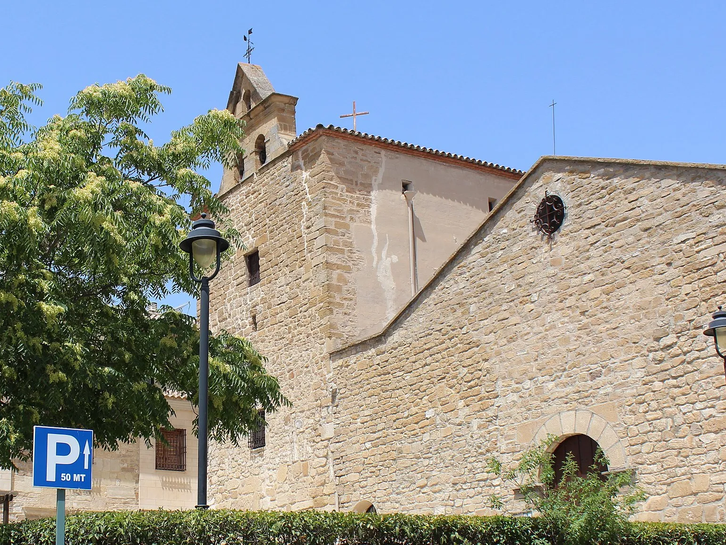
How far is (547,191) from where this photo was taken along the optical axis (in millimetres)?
14462

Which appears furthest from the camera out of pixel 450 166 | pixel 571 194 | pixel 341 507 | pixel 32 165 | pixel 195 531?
pixel 450 166

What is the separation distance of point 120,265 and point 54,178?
1370 millimetres

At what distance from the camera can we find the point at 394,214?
19897 millimetres

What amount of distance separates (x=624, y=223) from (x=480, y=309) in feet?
9.25

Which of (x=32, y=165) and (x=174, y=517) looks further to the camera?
(x=32, y=165)

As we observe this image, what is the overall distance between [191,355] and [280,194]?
28.0ft

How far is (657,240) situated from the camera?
1299 cm

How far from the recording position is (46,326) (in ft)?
35.5

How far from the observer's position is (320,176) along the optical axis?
1929 cm

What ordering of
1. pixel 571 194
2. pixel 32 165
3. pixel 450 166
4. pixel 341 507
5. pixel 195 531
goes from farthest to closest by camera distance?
pixel 450 166 → pixel 341 507 → pixel 571 194 → pixel 32 165 → pixel 195 531

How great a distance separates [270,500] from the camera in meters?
18.9

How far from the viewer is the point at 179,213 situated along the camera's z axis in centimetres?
1208

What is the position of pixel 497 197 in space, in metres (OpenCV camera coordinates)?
(3.03, -1.69, 21.70)

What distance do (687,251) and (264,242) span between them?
10.3 meters

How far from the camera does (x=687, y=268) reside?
41.4 ft

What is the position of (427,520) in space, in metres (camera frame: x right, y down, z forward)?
(0.65, 2.51, 9.70)

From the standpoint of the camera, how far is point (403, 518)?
959cm

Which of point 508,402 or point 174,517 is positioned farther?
point 508,402

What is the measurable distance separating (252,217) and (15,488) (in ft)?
29.7

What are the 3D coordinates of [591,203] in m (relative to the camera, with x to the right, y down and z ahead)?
(3.28, -0.98, 13.85)

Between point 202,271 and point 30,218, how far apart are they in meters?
2.37

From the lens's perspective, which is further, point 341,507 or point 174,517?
point 341,507
